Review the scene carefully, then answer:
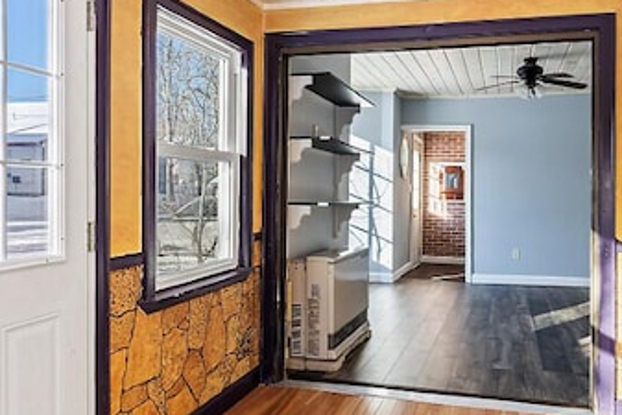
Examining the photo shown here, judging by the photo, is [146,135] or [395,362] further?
[395,362]

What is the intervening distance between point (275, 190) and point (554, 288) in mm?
4561

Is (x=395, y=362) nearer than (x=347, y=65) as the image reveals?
Yes

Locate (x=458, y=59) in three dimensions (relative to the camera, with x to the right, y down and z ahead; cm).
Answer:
(146, -145, 509)

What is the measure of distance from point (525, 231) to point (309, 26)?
4.66 meters

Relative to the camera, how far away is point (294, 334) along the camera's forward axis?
12.4 ft

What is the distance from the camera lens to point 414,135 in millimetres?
8586

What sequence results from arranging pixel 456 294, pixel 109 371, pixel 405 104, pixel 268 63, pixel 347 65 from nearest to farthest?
pixel 109 371
pixel 268 63
pixel 347 65
pixel 456 294
pixel 405 104

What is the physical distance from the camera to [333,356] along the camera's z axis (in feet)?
12.3

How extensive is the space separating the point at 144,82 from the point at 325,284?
6.18 ft

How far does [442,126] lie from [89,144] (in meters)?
5.80

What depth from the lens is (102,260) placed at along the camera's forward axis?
2.23 metres

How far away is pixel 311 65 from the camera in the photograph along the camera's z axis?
437 centimetres

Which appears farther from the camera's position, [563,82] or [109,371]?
[563,82]

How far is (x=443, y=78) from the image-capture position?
5.98 m

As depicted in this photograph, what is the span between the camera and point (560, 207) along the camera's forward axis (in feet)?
21.7

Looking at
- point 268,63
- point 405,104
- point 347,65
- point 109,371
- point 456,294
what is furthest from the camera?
point 405,104

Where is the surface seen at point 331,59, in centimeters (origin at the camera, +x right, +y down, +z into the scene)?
(20, -124, 453)

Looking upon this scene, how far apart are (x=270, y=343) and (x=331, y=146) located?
1.54 metres

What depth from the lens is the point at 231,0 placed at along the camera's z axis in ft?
10.2

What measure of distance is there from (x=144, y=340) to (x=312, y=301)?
151 cm

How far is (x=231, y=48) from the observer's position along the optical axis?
10.5ft

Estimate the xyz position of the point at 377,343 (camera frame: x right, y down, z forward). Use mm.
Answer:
(558, 1101, 4304)
